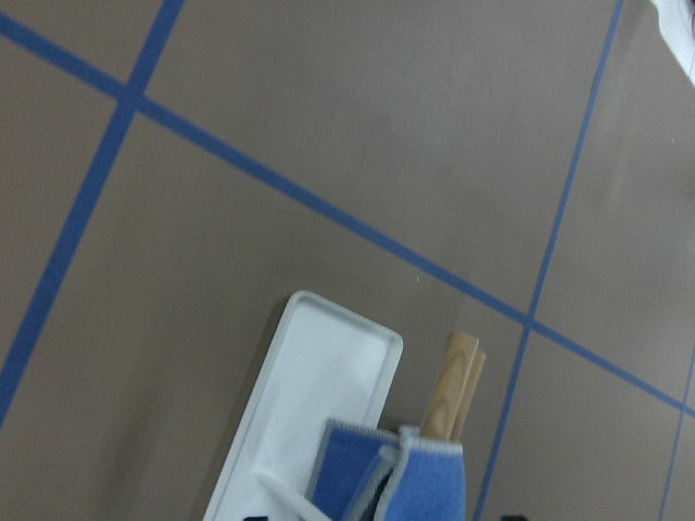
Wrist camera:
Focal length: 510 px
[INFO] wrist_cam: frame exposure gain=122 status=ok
closer to camera: the tray seen at (315,381) or the towel seen at (403,478)?
The towel.

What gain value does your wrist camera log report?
The log reports a gain of 122.

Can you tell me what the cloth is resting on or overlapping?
The cloth is lying partly over the tray.

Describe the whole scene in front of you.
I see a brownish surface divided by blue lines into a grid. Near the bottom is a shallow white tray with blue, pale-edged fabric lying partly over it, and two light wooden pieces stick out beside it. Part of a white object shows in the top right corner.

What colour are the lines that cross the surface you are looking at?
Blue

Looking at this photo, is the spot at (413,241) farther from the camera than the spot at (645,164)? Return a boolean.
False

